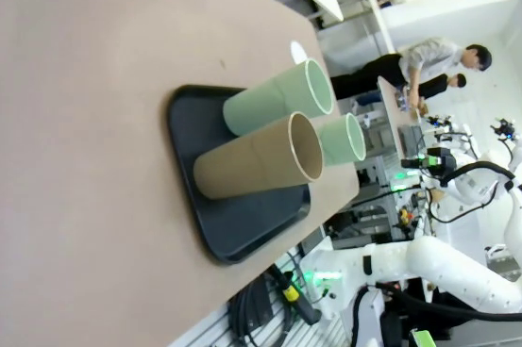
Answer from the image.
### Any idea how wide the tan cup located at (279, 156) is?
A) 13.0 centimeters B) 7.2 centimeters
B

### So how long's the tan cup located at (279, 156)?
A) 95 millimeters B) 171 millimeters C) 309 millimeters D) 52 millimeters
B

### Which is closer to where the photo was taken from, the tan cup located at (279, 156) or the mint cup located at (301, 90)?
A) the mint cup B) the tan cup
B

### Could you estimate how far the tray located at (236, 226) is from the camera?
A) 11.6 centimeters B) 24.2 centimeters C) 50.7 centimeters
C

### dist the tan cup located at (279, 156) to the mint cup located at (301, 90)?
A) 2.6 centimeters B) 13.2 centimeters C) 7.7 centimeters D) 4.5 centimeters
B

